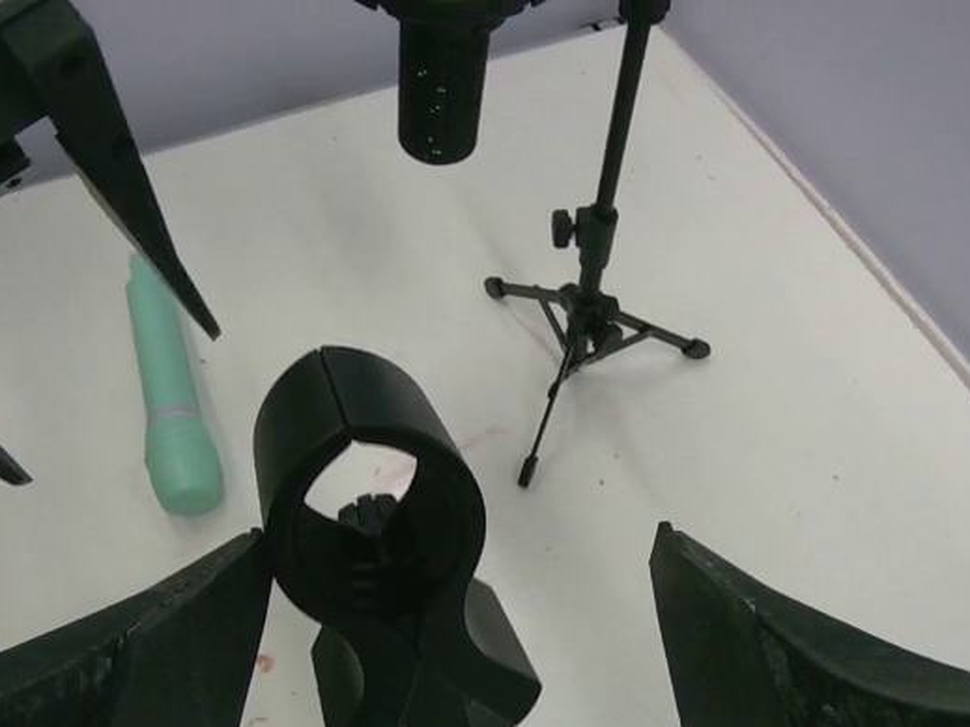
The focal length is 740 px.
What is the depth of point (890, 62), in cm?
54.0
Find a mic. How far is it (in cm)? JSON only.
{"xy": [442, 32], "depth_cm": 29.3}
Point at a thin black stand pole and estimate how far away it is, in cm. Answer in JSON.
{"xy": [591, 335], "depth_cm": 48.7}
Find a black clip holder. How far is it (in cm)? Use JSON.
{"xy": [425, 677], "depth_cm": 16.7}
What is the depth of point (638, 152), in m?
0.668
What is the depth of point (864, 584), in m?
0.482
